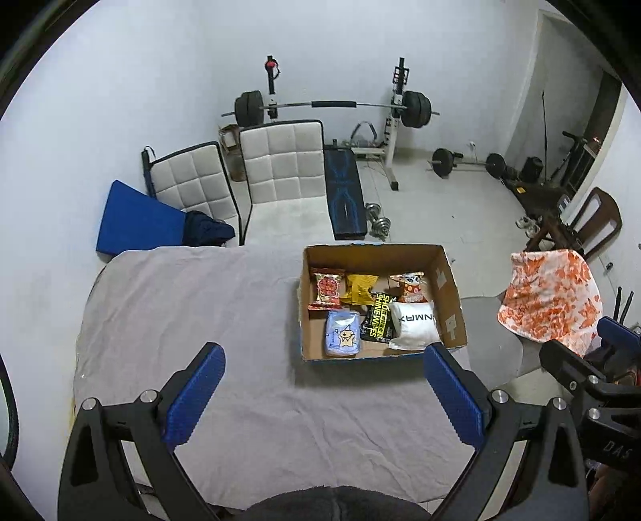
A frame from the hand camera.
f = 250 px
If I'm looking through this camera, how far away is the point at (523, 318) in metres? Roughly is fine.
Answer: 0.81
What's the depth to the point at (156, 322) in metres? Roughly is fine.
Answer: 0.57
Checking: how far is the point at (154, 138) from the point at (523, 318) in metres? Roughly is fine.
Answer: 1.97
